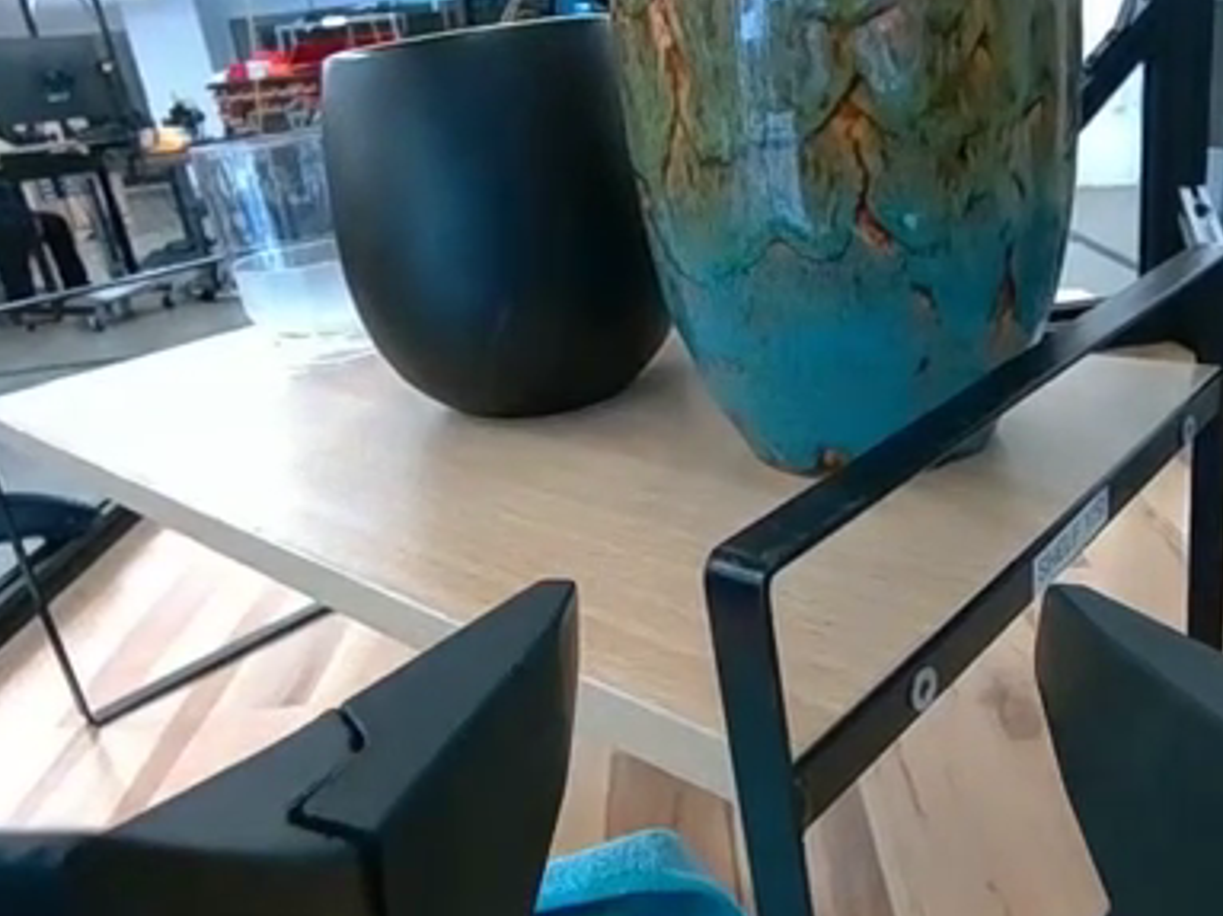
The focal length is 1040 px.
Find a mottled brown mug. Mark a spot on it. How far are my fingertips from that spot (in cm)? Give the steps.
Where the fingertips would meet: at (830, 635), depth ≈ 11.0 cm
Mottled brown mug: at (844, 49), depth ≈ 18.7 cm
Forward = object depth − fingertip depth = 18.7 − 11.0 = 7.7 cm
Right of the fingertips ≈ 1.0 cm
Down from the fingertips ≈ -9.3 cm
Straight-line distance = √(forward² + right² + down²) = √(7.7² + 1.0² + (-9.3)²) = 12.1 cm
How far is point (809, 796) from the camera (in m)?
0.151
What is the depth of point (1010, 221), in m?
0.206
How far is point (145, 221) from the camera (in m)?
4.306
